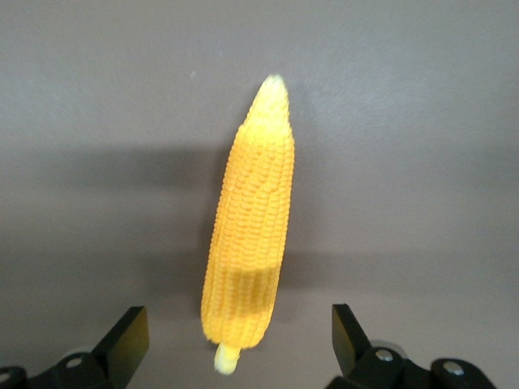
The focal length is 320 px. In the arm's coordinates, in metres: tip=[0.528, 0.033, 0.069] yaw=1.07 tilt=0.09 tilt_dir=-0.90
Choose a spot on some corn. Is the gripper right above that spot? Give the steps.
Corn: at (251, 223)
Where the gripper would land: (244, 285)
Gap right in the picture ≈ 0.005 m
Gap up in the picture ≈ 0.039 m
Picture right, in the arm's axes = (cos(yaw), sin(yaw)) = (cos(1.07), sin(1.07)) = (0.480, 0.877)
Picture up, in the arm's axes = (-sin(yaw), cos(yaw)) = (-0.877, 0.480)
Move = gap right × picture right + gap up × picture up = 0.005 × (0.480, 0.877) + 0.039 × (-0.877, 0.480) = (-0.032, 0.023) m
Goal = tip + move = (0.528, 0.033) + (-0.032, 0.023) = (0.496, 0.056) m
Distance to move = √((-0.032)² + 0.023²) = 0.039 m
Lined up (within 0.02 m)? 0.039 ≥ 0.02, so no
